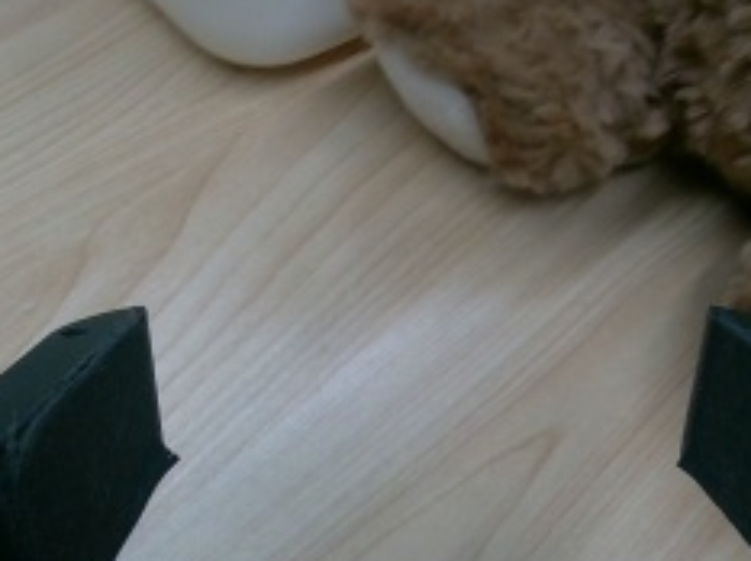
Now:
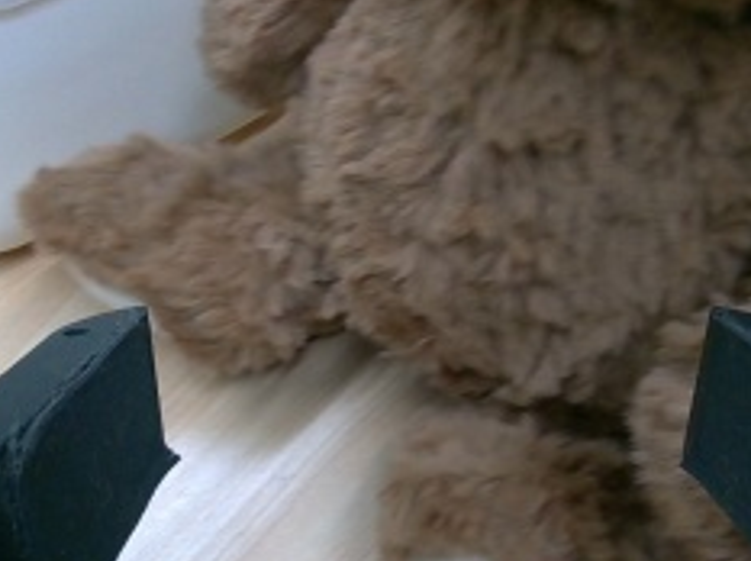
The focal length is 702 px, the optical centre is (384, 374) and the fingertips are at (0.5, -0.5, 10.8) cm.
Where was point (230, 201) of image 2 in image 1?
out of view
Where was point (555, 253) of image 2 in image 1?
out of view
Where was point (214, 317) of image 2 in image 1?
[550, 112]
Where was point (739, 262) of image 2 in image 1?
out of view
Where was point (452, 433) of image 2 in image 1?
out of view
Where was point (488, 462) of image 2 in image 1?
out of view
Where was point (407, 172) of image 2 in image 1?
out of view
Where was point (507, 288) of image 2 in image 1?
out of view
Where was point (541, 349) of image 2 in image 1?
out of view
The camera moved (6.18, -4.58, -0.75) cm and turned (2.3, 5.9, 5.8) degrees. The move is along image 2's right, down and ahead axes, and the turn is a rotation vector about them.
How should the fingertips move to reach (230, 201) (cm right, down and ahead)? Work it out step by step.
Same point in image 1: out of view, so can't triangulate
Depth by eye ≈ 19.5 cm
Right of the camera = (x − centre x) × depth / focal length = (230 − 384) × 19.5 / 702 = -4.3 cm
Down from the camera = (y − centre y) × depth / focal length = (201 − 374) × 19.5 / 702 = -4.8 cm
From the fingertips = (right, down, depth) − fingertips = (-4.3, -4.8, 19.5) − (0.5, -0.5, 10.8) = (-4.8, -4.3, 8.7) cm
Would the fingertips close on that exact spot? no
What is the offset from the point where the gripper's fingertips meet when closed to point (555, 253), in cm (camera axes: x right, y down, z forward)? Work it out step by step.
Same point in image 1: out of view, so can't triangulate
Depth by eye ≈ 13.9 cm
Right of the camera = (x − centre x) × depth / focal length = (555 − 384) × 13.9 / 702 = 3.4 cm
Down from the camera = (y − centre y) × depth / focal length = (253 − 374) × 13.9 / 702 = -2.4 cm
From the fingertips = (right, down, depth) − fingertips = (3.4, -2.4, 13.9) − (0.5, -0.5, 10.8) = (2.9, -1.9, 3.1) cm
Would the fingertips close on that exact spot? no
